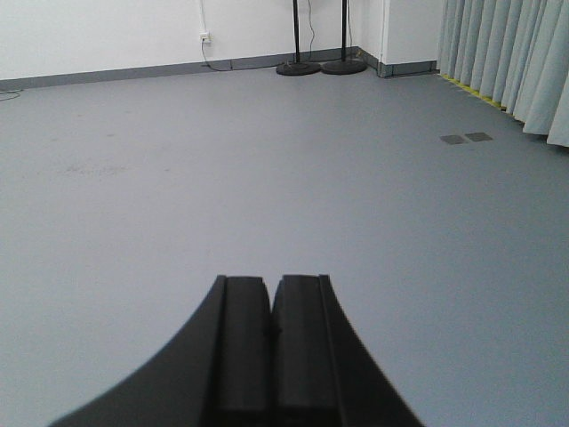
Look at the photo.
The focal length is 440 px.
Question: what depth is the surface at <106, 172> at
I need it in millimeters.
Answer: Depth: 2261 millimeters.

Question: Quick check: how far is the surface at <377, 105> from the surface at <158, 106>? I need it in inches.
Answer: Looks like 60.5 inches.

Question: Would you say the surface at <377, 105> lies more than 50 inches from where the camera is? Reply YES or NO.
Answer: YES

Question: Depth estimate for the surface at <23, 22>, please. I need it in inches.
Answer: Maybe 141.8 inches.

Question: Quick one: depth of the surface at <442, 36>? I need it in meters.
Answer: About 3.192 meters from the camera.

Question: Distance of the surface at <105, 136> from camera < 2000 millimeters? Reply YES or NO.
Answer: NO

